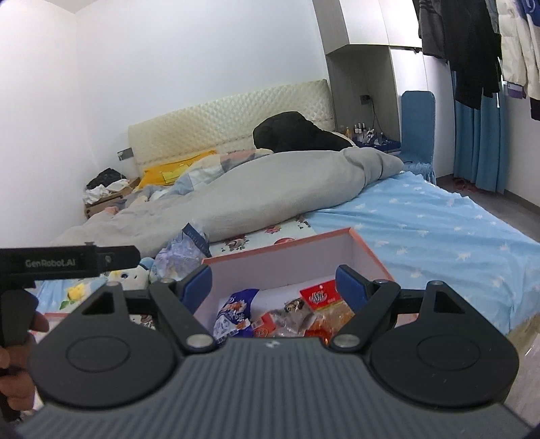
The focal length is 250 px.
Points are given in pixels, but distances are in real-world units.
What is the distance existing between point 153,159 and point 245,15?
5.042 ft

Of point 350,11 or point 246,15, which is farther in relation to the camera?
point 246,15

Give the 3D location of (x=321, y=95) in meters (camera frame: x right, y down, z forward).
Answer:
(0.412, -1.001, 2.019)

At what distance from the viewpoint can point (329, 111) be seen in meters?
2.083

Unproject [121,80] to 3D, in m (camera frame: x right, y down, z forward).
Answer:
(-1.413, -1.181, 1.771)

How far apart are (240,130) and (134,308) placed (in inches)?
82.05

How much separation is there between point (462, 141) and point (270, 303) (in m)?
2.393

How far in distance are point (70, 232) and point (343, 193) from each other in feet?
3.828

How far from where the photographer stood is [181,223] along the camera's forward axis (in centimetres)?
81.6

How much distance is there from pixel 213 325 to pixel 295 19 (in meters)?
2.367

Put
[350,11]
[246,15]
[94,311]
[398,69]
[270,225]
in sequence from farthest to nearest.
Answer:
[246,15], [398,69], [350,11], [270,225], [94,311]

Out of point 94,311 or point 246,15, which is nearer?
point 94,311

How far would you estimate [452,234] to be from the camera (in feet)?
1.823

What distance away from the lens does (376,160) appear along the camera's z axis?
96.8 centimetres

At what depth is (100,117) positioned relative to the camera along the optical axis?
6.065 ft

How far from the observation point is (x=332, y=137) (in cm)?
132.3

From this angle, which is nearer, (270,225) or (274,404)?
(274,404)

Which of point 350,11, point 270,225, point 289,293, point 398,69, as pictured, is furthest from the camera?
point 398,69

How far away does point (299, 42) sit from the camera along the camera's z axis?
186.8 centimetres

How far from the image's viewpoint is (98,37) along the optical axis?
1.542m

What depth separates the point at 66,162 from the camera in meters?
1.482

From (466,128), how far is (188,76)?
8.467 ft

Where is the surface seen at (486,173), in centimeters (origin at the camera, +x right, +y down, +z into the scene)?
(191.9, -32.2, 163.4)
